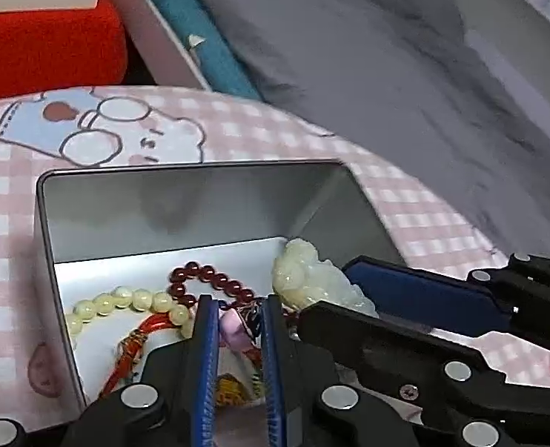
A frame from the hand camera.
camera to the pink charm at (235, 328) distance pls
Report lengths in cm.
Approximately 12.5 cm.
Along the viewing direction, how far away is point (277, 233), in cm?
Approximately 25.3 cm.
Is the tin at (195, 190) more in the foreground than point (213, 294)? Answer yes or no.
Yes.
the depth at point (293, 404), in cm?
Approximately 8.0 cm.
Looking at this photo, is point (514, 83) farther from the camera than point (176, 48)? Answer yes or no.
Yes.
Where along the depth axis is point (351, 85), counting from the camera, in cm?
Approximately 86.3 cm.
distance from camera to point (408, 141), in cm?
Approximately 82.4 cm.
How far is it from the pink charm at (235, 328) over to the tin at (195, 190), in cm?
Approximately 7.8 cm.
